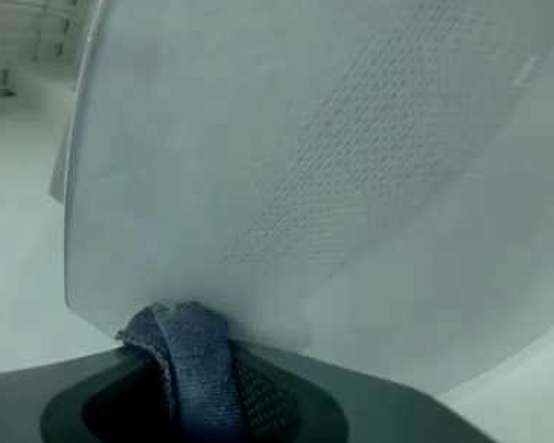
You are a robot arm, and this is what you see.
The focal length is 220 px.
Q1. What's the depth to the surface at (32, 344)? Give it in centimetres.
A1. 28.3cm

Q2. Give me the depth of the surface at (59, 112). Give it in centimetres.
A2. 84.7cm

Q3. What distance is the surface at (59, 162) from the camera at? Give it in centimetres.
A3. 45.9cm

